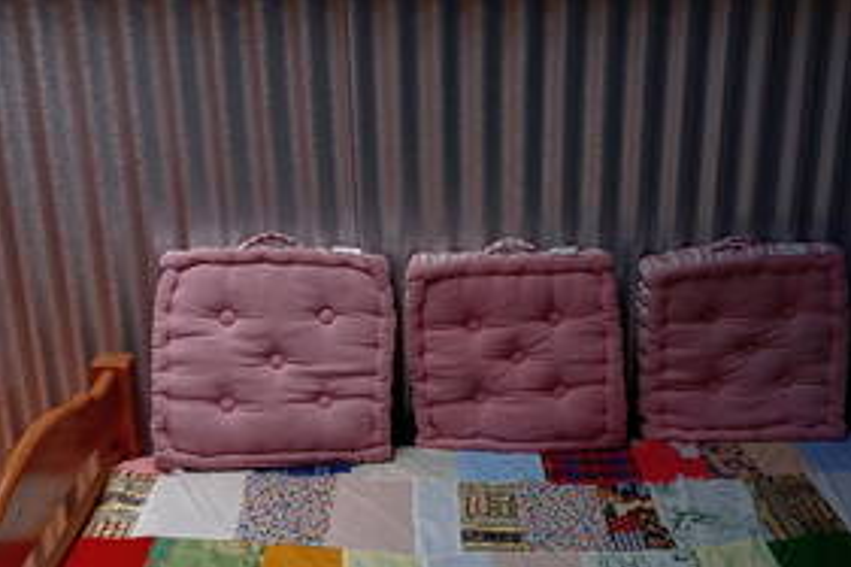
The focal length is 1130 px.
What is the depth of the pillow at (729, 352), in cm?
215.6
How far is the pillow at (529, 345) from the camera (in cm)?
214.3
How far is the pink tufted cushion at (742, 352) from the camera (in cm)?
215.6
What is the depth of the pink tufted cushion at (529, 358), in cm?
210.7
